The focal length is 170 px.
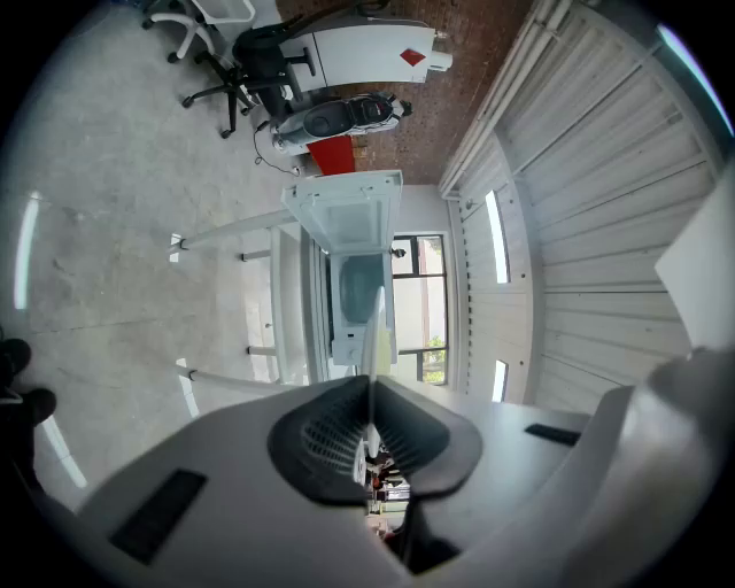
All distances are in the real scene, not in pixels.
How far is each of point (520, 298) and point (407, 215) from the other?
249.2 cm

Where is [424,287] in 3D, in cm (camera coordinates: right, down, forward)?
(114.6, -11.5, 341.4)

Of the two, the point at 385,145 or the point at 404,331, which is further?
the point at 404,331

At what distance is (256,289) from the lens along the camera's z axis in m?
1.172

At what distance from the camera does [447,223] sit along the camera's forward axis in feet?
10.594

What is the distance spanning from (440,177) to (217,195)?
11.989ft

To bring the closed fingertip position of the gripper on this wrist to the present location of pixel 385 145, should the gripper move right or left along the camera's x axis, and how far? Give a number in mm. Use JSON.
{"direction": "right", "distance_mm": 261}

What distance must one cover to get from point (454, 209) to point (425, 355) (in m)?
3.049

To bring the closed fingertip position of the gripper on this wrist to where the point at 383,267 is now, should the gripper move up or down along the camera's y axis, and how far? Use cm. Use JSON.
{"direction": "up", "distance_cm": 14.7}

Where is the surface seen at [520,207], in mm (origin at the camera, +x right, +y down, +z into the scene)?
(1623, -916, 1368)

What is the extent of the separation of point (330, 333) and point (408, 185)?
12.261ft

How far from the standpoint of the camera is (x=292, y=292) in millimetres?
703

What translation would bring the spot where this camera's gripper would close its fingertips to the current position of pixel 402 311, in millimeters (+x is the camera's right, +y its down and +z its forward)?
(689, 321, 3324)

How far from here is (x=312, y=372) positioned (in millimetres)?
517

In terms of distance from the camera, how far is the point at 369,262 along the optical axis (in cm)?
60.9

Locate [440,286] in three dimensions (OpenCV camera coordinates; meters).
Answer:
(1.493, -0.140, 3.405)

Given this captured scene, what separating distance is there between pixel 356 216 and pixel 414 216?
3334mm

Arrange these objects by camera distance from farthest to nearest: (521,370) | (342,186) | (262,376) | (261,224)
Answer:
(521,370), (262,376), (261,224), (342,186)

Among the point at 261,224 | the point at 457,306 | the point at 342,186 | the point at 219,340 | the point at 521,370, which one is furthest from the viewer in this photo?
the point at 457,306

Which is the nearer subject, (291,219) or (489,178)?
(291,219)

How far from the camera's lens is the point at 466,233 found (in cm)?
292.7

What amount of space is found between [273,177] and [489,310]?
3.315m

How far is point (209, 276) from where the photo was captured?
0.766 metres

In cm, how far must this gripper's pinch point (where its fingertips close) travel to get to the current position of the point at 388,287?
49.6

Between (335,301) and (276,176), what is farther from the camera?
(276,176)

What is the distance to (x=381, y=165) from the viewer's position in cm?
267.8

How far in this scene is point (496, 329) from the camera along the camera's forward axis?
223.7 cm
